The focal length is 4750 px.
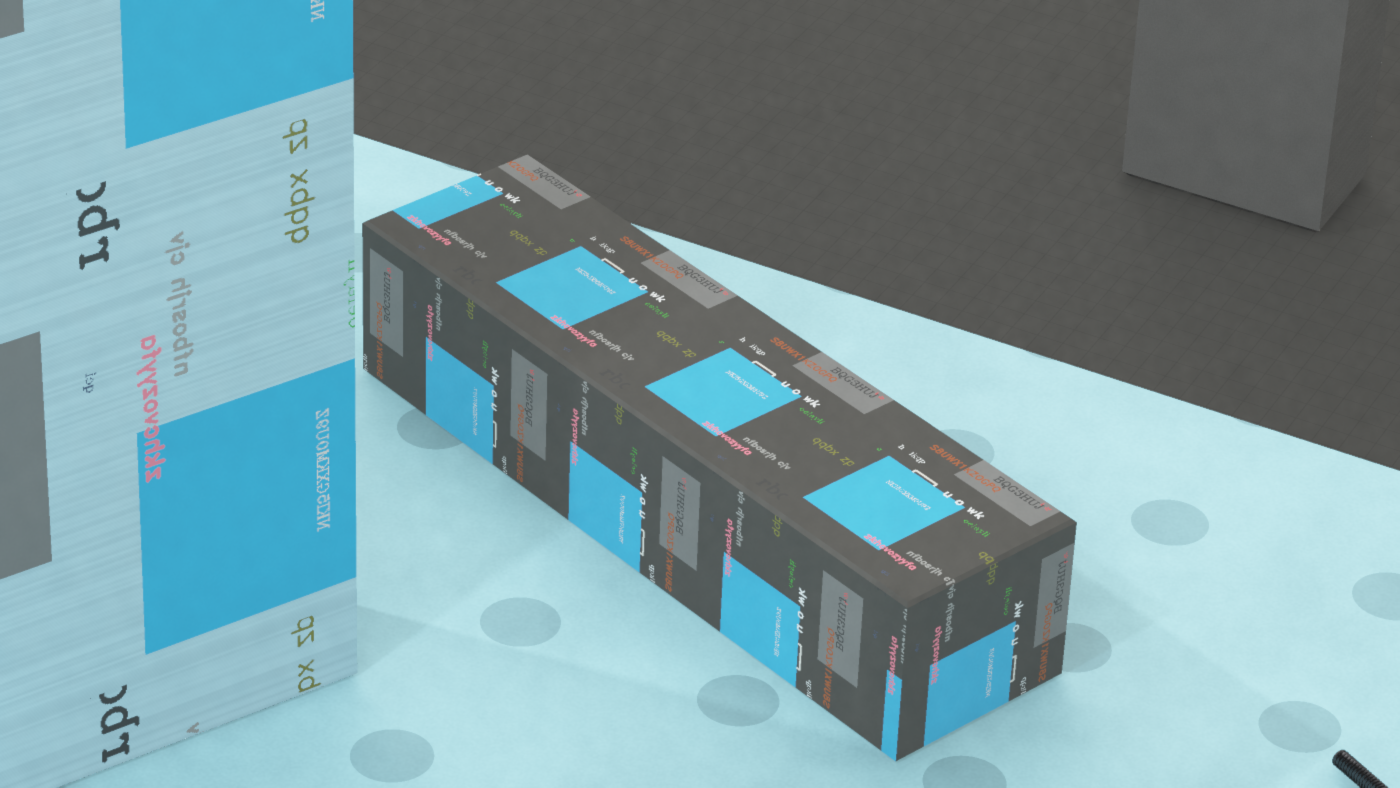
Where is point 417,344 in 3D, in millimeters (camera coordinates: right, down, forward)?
(-62, -11, 1047)

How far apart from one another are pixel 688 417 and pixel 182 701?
0.122 m

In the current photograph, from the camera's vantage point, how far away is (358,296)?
1094 mm

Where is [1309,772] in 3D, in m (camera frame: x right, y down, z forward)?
(0.124, 0.077, 0.963)

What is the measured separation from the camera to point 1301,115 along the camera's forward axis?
272.8cm

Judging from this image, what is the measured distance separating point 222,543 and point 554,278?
12.4cm

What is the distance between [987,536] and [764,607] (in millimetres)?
51

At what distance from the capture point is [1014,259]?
107.61 inches

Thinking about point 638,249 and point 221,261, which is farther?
point 638,249

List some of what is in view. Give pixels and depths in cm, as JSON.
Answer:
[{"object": "box", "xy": [719, 454], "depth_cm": 97.8}]

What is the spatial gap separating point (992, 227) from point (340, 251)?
1.861m

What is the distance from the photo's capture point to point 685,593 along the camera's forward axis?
3.276 ft

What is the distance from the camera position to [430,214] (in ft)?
3.441

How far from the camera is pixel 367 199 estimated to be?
3.703ft

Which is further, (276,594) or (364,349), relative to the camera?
(364,349)

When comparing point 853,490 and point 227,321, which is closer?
point 227,321

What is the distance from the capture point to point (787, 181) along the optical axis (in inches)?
110.00

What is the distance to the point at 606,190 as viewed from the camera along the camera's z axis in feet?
9.117
